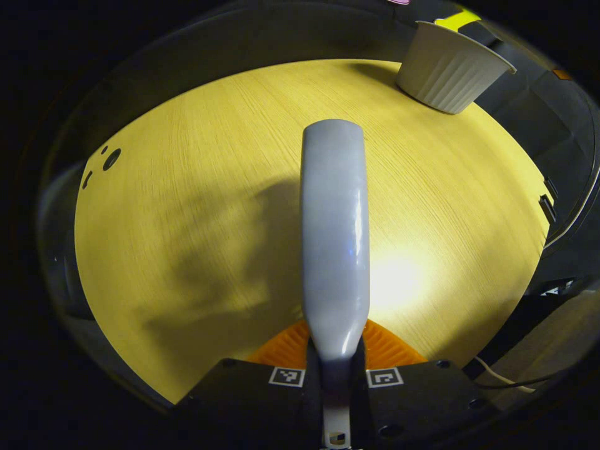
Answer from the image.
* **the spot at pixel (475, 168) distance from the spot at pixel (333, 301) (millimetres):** 296
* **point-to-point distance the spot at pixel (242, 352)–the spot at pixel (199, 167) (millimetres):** 225
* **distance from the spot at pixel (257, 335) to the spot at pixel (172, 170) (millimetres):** 230
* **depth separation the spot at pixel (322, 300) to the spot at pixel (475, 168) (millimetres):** 107
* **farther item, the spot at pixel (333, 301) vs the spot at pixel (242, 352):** spot at pixel (242, 352)
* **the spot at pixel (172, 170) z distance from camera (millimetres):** 208
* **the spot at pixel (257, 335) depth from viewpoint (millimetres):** 153
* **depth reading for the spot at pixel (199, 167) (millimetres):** 207
